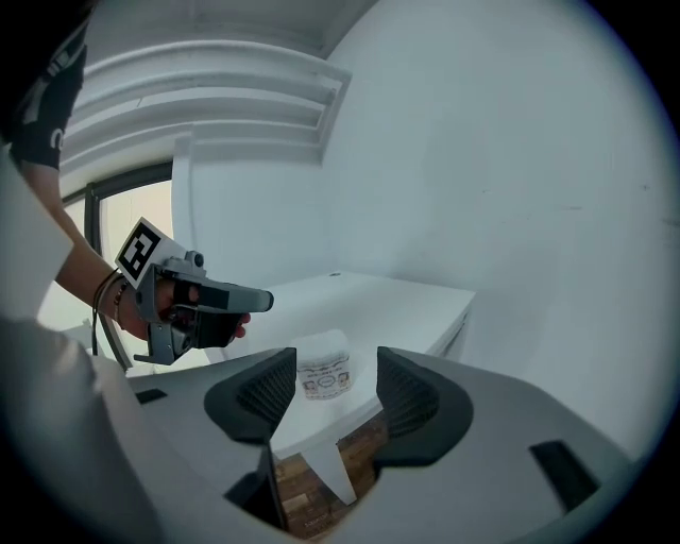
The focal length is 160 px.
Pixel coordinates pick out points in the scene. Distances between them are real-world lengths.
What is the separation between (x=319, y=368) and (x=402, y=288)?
1.544ft

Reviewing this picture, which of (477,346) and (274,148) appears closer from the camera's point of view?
(477,346)

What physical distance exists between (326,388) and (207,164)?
51.88 inches

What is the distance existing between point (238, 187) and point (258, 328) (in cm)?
94.5

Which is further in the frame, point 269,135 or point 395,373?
point 269,135

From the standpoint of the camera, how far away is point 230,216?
0.873 m

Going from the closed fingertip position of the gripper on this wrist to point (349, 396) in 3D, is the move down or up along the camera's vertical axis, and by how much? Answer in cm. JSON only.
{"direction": "down", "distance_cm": 13.2}

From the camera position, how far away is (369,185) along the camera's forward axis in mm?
799

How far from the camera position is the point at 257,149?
0.913 m

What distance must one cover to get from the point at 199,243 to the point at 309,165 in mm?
963

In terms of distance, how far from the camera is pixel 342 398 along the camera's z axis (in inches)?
7.60

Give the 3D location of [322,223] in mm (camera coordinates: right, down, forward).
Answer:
(-133, -346, 1204)

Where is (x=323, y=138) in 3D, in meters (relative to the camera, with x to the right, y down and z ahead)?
(-0.127, -1.019, 1.053)

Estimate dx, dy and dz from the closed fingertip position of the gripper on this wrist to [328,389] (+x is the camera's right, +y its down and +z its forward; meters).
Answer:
(-0.008, 0.116, 0.087)

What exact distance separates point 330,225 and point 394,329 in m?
0.985

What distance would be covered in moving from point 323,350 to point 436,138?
0.761m

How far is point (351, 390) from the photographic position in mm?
206

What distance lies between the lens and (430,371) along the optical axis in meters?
0.062

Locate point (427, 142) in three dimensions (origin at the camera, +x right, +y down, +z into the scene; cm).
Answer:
(34.5, -49.4, 48.8)

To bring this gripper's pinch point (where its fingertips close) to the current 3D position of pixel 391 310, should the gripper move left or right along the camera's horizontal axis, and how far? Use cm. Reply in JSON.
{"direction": "right", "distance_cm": 15.1}

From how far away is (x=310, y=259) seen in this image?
3.844 feet

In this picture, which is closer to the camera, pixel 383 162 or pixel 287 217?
pixel 383 162

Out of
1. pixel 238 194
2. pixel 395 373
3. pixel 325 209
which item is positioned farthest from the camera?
pixel 325 209

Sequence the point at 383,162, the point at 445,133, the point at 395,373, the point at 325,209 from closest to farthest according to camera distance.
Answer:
the point at 395,373, the point at 445,133, the point at 383,162, the point at 325,209

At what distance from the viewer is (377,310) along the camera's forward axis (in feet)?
1.453

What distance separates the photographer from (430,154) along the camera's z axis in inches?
19.51

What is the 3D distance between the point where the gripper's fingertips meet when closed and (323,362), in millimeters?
103
